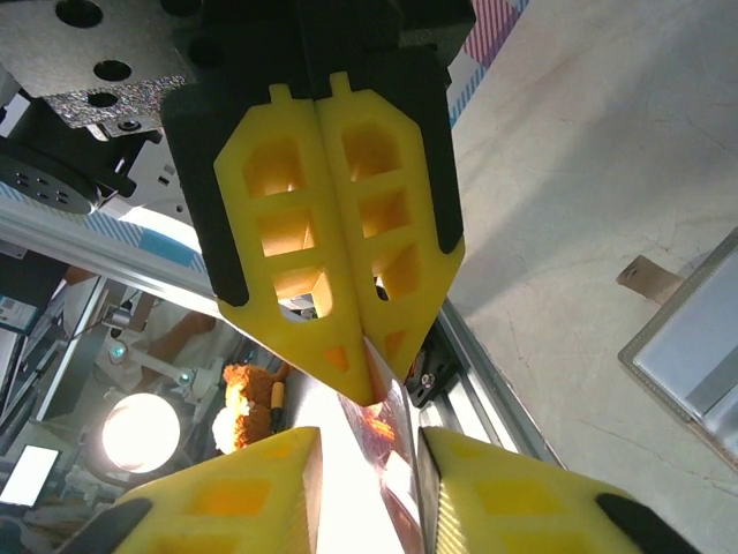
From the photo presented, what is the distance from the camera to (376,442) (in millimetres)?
105

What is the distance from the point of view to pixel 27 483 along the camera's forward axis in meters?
2.783

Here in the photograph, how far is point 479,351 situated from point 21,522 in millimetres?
3610

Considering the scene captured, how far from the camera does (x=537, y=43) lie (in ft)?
1.775

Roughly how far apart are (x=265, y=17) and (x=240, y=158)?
0.026 m

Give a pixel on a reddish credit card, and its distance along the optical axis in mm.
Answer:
(386, 443), 95 mm

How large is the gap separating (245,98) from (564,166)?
402 millimetres

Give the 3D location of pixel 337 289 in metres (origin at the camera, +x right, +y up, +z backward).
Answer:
(-0.005, -0.002, -0.086)

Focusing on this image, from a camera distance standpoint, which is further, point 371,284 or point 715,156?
point 715,156

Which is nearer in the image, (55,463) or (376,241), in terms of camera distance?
(376,241)

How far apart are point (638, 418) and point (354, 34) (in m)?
0.282

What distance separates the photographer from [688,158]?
0.305 meters

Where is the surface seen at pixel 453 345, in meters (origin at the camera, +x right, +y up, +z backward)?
(0.091, -0.068, -0.458)

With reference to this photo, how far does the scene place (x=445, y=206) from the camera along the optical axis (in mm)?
88

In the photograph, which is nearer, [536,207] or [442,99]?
[442,99]

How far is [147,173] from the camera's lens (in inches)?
13.08

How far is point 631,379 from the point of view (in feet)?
0.923

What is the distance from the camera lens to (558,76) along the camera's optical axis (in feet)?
1.567
